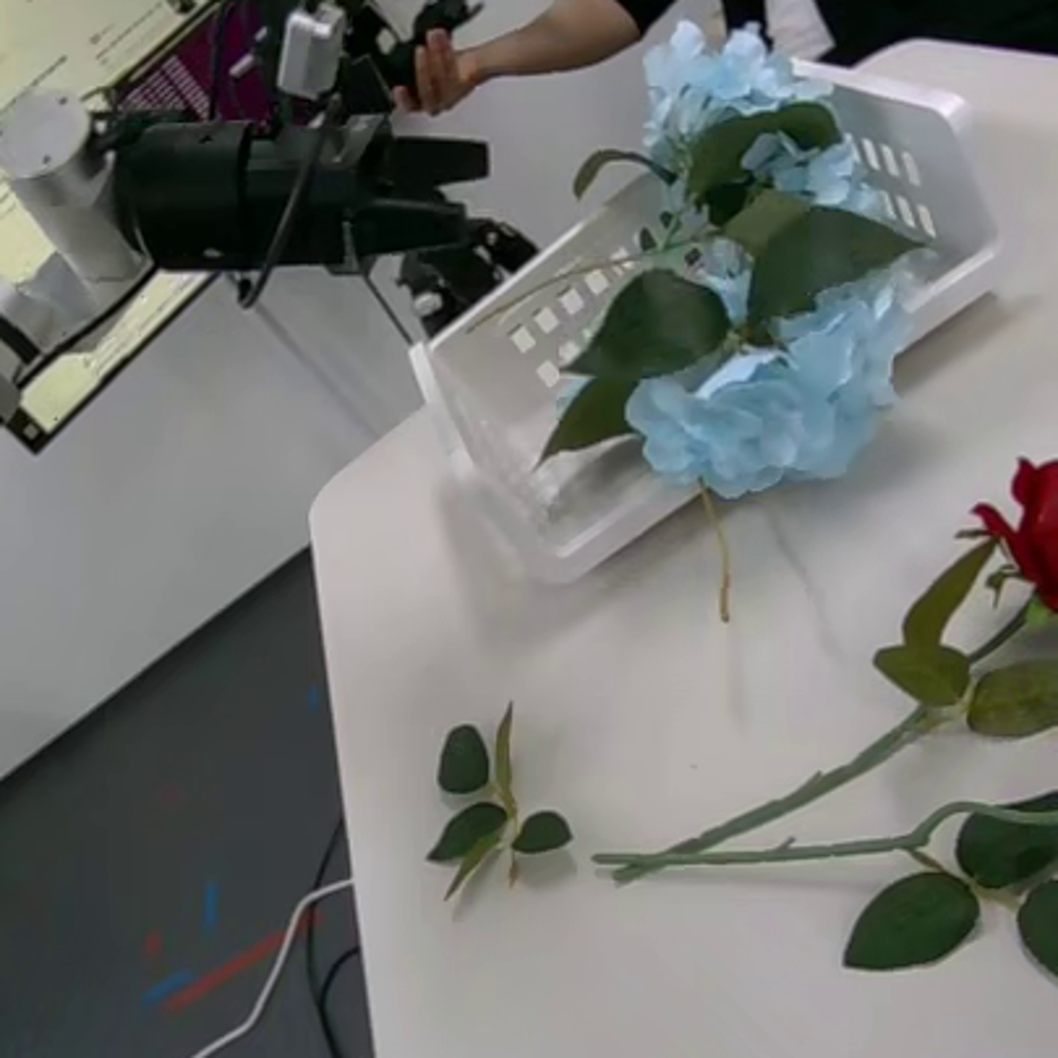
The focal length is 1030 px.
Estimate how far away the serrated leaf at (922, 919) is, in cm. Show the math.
True size ≈ 5.7 cm
Opposite edges: (845, 958), (974, 894)
Size in the image = √((974 - 845)² + (958 - 894)²) = 144 px
Depth = focal length × true size / size in the image = 1030 × 5.7 / 144 = 40.8 cm
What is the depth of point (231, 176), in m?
0.583
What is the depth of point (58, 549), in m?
2.689
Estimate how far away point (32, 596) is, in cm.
275.2
